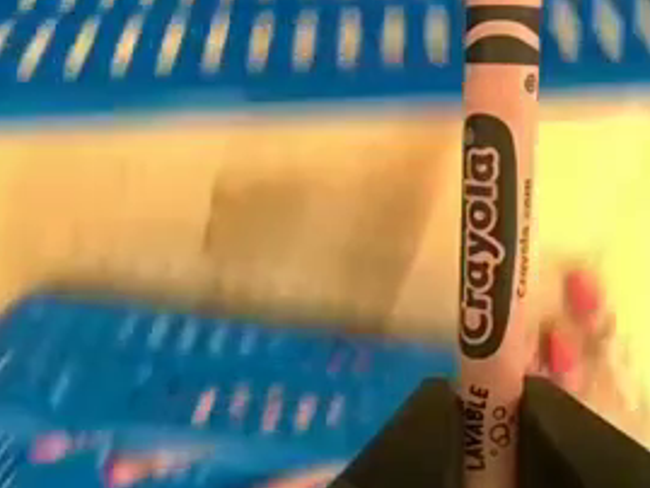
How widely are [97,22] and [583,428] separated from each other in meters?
0.124

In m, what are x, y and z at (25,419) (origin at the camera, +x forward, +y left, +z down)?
(0.148, 0.054, 0.032)

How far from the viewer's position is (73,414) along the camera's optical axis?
15.2cm

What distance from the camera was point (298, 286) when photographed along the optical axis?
0.200 m

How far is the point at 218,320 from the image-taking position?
203 millimetres

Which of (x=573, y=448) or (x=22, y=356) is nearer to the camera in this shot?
(x=573, y=448)

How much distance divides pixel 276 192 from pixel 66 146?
0.047 meters

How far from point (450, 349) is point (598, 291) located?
0.138 ft

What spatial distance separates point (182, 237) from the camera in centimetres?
19.4

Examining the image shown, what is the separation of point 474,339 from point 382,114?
3.61 inches

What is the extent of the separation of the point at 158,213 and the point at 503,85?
0.119 meters

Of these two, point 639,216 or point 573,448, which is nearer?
point 573,448

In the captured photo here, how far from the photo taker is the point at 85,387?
0.531 ft

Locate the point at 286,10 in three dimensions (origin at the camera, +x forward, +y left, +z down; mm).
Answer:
(159, 7, -46)

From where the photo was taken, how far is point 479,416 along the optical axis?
0.093 metres

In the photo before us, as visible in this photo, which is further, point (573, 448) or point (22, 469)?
point (22, 469)

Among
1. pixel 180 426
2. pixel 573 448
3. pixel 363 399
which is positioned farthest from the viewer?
pixel 363 399

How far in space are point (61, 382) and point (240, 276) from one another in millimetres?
52

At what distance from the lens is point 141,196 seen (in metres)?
0.188

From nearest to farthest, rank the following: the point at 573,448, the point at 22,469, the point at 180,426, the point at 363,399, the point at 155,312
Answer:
the point at 573,448 → the point at 180,426 → the point at 363,399 → the point at 155,312 → the point at 22,469

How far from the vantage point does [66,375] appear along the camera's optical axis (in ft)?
0.541

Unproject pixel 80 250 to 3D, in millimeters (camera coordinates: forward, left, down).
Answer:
(196, 58, 2)

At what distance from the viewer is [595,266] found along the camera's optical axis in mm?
195
